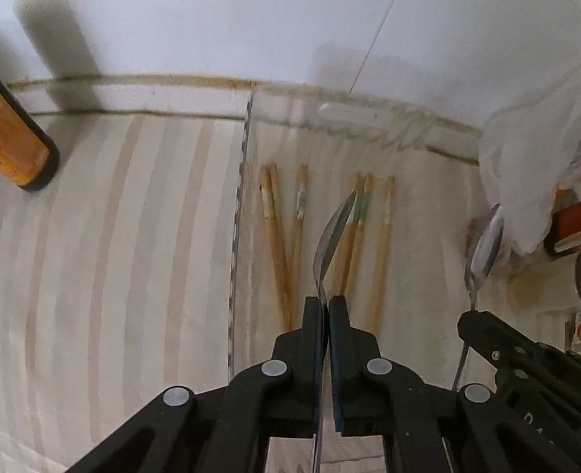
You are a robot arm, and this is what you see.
What's the z-distance of the spot at (466, 378) from the camera?
=> 0.272m.
Checking: how far is the spot at (203, 124) from my camera right now?
=> 0.302m.
Depth to the spot at (341, 59), please.
=> 0.231m.
camera to the spot at (91, 71) distance pls
=> 0.245m.
Check which of the spot at (224, 31) and the spot at (414, 160) is farther from the camera.
=> The spot at (414, 160).
Estimate how far from the lens the spot at (477, 68) is.
=> 0.205m.
